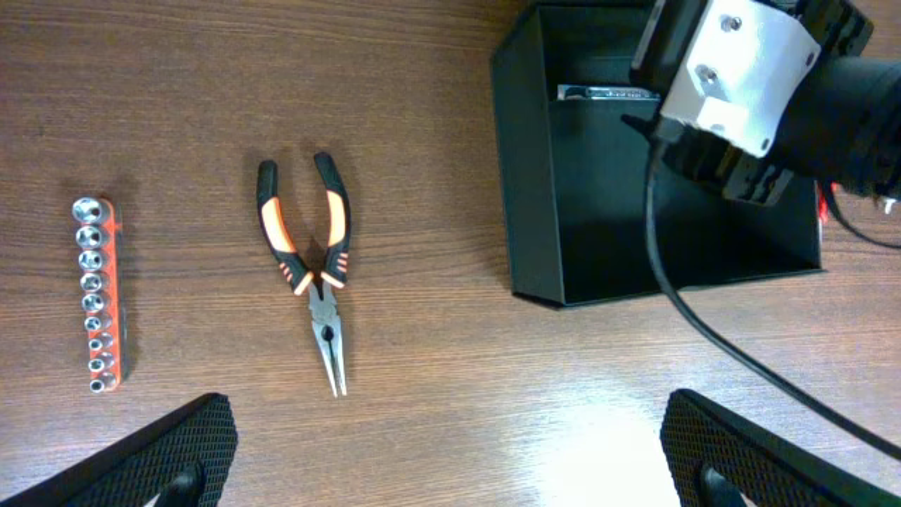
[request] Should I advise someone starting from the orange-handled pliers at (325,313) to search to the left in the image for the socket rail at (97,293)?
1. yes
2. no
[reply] 1. yes
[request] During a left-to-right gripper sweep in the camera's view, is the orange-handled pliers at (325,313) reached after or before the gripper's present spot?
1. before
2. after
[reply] 1. before
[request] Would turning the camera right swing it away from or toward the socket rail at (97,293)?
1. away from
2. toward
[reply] 1. away from
